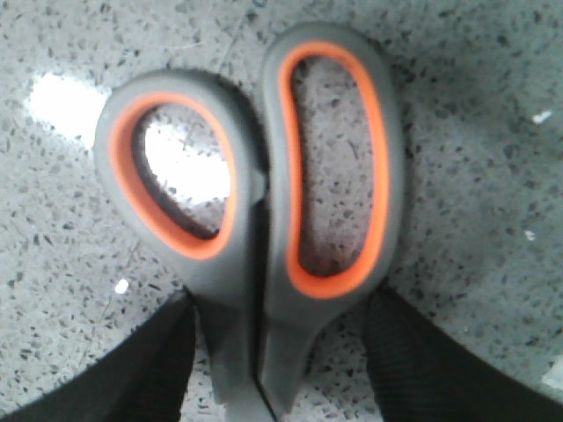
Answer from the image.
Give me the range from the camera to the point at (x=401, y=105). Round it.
Roughly 4 in.
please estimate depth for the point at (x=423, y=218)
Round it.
Roughly 4 in.
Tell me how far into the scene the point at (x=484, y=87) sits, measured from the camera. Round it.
Roughly 4 in.
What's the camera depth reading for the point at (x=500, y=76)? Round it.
Roughly 4 in.
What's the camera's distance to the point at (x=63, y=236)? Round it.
Roughly 5 in.
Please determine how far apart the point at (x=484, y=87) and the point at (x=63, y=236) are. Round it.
Roughly 4 in.
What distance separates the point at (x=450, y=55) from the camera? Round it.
Roughly 4 in.
